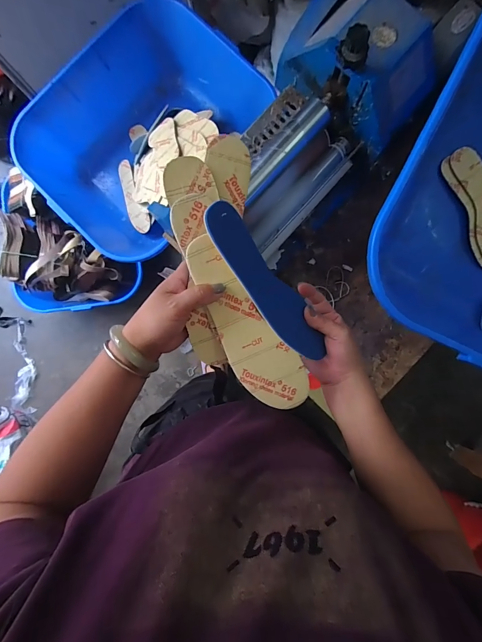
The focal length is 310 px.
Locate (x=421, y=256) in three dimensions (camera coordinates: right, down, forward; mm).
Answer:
(351, -125, 609)

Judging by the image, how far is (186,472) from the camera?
0.748 ft

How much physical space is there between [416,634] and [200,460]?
158mm

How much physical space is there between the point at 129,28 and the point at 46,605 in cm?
114.5

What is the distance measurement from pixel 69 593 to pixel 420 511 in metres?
0.362

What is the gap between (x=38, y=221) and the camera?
1.150 m

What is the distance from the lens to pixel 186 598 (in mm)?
167

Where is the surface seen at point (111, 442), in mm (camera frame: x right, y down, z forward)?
(-151, 142, 367)

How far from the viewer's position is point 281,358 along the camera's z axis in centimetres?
37.9

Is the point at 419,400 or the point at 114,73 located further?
the point at 419,400

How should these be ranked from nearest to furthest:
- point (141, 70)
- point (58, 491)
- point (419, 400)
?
point (58, 491)
point (141, 70)
point (419, 400)

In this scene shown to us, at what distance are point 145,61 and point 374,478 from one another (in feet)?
3.757

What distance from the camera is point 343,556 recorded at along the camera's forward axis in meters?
0.198

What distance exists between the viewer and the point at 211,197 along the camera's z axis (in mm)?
340

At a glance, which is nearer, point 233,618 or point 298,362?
point 233,618

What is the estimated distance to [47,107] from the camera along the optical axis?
0.823 m

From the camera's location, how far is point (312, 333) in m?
0.408

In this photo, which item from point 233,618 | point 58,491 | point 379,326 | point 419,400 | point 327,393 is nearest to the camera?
point 233,618

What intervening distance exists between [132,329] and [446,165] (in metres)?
0.627

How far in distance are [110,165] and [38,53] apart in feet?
1.295

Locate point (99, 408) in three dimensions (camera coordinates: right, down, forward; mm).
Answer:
(-155, 97, 344)

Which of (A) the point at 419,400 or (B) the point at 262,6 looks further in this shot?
(A) the point at 419,400

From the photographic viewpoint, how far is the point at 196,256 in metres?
0.341
